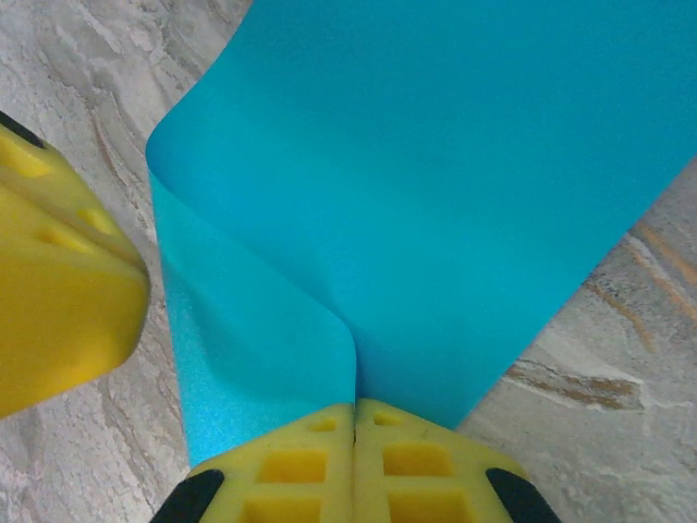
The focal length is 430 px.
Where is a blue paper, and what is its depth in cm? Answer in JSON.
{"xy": [393, 180], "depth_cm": 9.0}
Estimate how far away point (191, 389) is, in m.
0.115
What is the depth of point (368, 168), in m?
0.092
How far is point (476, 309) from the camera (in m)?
0.084
